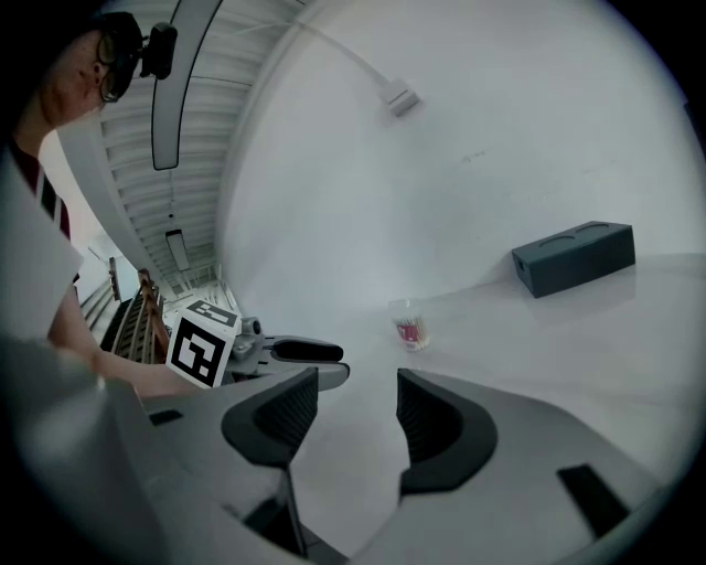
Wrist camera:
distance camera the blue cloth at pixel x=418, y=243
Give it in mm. This photo doesn't show any blue cloth.
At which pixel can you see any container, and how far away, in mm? x=410, y=326, 270 millimeters
